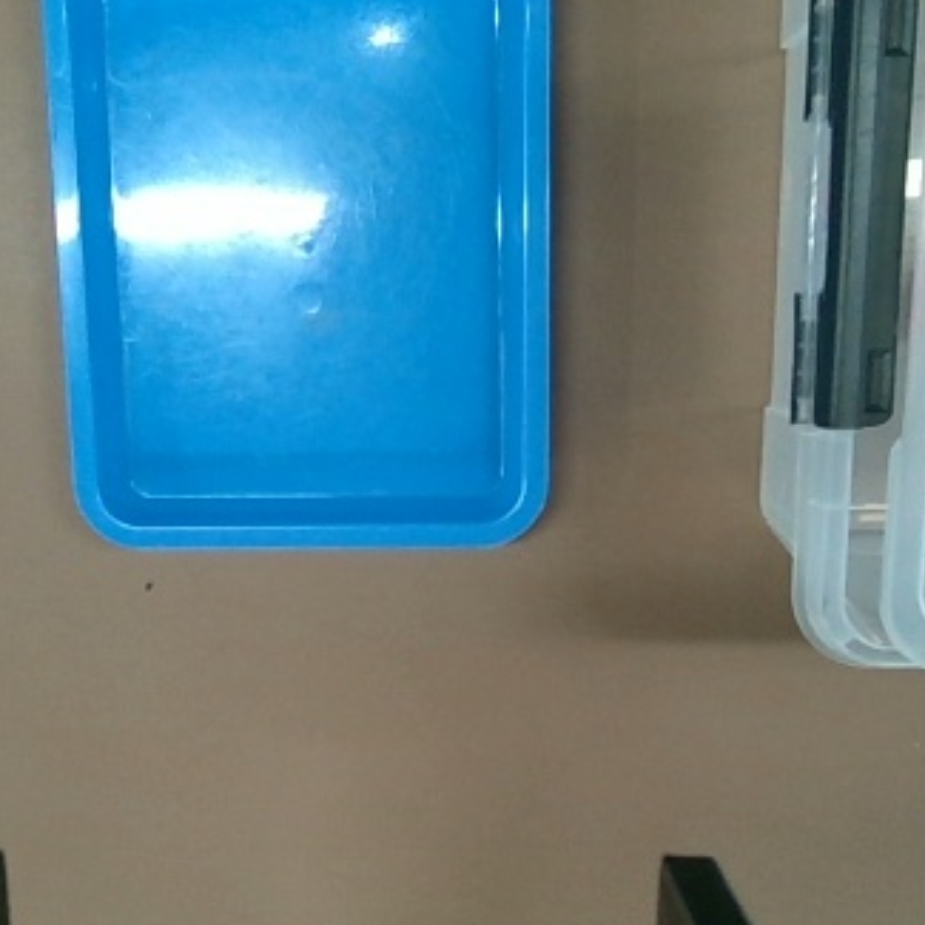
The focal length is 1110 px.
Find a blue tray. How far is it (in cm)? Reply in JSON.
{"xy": [300, 101], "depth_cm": 59.9}
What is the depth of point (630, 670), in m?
0.65
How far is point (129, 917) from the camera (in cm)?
69.3
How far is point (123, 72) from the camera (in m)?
0.60
